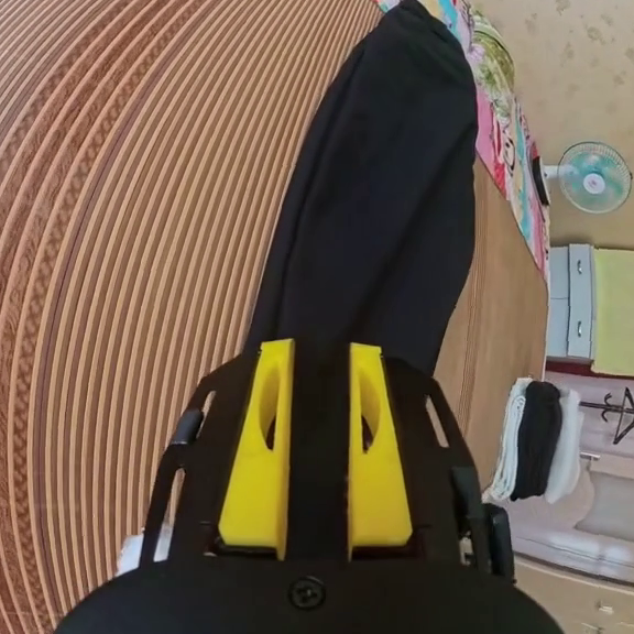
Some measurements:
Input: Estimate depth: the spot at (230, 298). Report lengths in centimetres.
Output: approximately 21.0 centimetres
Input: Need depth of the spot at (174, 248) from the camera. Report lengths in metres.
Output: approximately 0.185 metres
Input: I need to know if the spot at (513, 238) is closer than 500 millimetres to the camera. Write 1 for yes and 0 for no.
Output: 0
